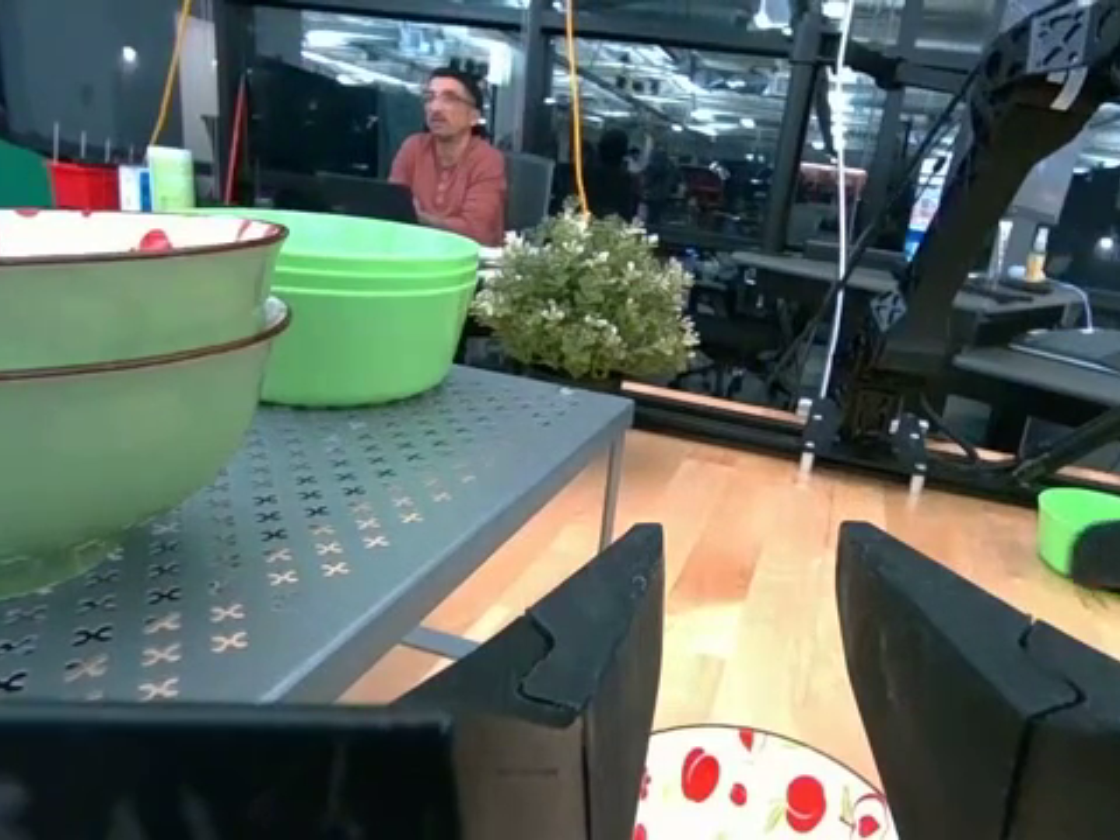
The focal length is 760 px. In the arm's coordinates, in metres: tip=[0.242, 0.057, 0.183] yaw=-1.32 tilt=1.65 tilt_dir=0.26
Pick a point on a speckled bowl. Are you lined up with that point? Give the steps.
Speckled bowl: at (757, 789)
Spot straight below the gripper: (684, 838)
Gap right in the picture ≈ 0.040 m
Gap up in the picture ≈ 0.116 m
Picture right, in the arm's axes = (cos(yaw), sin(yaw)) = (cos(-1.32), sin(-1.32)) = (0.248, -0.969)
Picture up, in the arm's axes = (-sin(yaw), cos(yaw)) = (0.969, 0.248)
Move = gap right * picture right + gap up * picture up = 0.040 * (0.248, -0.969) + 0.116 * (0.969, 0.248) = (0.122, -0.010) m
New position = tip + move = (0.242, 0.057) + (0.122, -0.010) = (0.364, 0.047) m
Distance to move = sqrt(0.122^2 + (-0.010)^2) = 0.122 m
Lined up (within 0.02 m)? 0.122 >= 0.02, so no
